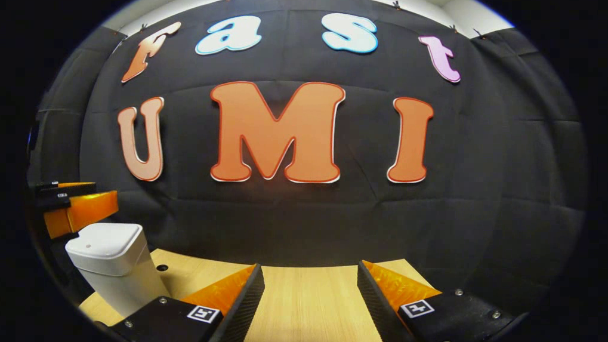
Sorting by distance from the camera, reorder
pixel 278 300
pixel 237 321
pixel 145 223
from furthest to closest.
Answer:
1. pixel 145 223
2. pixel 278 300
3. pixel 237 321

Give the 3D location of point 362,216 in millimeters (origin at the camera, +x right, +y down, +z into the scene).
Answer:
(188, 165, 572)

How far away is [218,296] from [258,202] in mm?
469

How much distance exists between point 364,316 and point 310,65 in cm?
81.8

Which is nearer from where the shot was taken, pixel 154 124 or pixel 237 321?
pixel 237 321

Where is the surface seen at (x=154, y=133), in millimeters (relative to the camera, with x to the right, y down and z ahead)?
(-482, -149, 466)

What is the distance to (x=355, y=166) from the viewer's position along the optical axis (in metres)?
0.53

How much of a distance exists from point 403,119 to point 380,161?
167 mm

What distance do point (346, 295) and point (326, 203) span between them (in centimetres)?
35.1

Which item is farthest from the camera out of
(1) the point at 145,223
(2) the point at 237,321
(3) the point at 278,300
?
(1) the point at 145,223

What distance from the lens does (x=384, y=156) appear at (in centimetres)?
52.6

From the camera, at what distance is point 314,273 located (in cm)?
59.8

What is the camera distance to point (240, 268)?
0.60 metres

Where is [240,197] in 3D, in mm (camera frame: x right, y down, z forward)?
(-191, 87, 540)

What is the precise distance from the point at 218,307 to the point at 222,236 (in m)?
0.58

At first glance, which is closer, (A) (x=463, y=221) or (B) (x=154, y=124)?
(B) (x=154, y=124)

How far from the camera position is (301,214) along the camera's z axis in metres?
0.56

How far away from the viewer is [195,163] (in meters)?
0.51

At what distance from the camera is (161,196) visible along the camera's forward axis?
1.721 feet

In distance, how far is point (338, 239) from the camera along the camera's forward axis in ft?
1.94

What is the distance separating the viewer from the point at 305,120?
0.49 metres

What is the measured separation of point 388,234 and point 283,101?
1.976ft

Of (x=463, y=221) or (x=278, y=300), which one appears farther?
(x=463, y=221)
